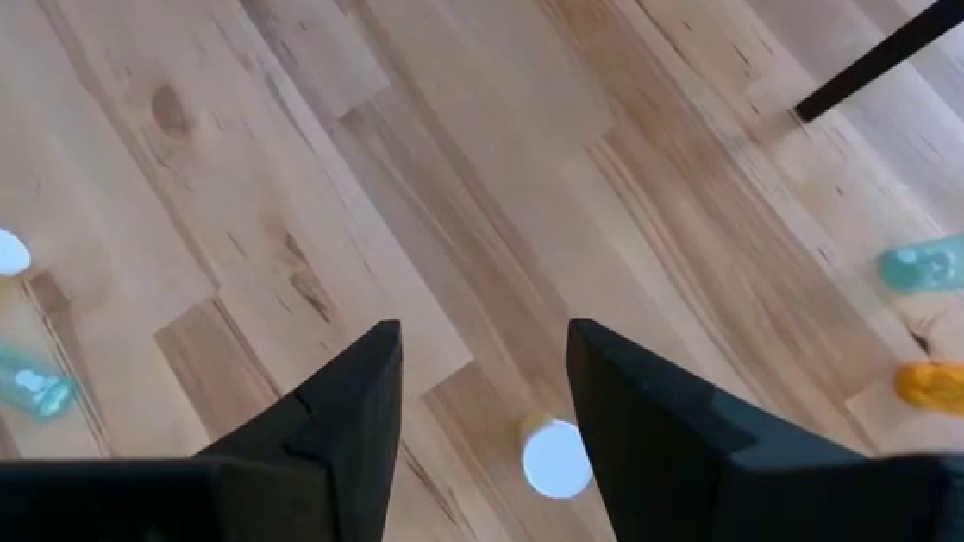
Would the horizontal pixel coordinate of the centre be larger than that of the green-bodied bottle at (933, 264)?
=> No.
Which side of the green-bodied bottle at (933, 264) do I nudge, right or left, so it ends up closer to the middle of the image?
=> Right.
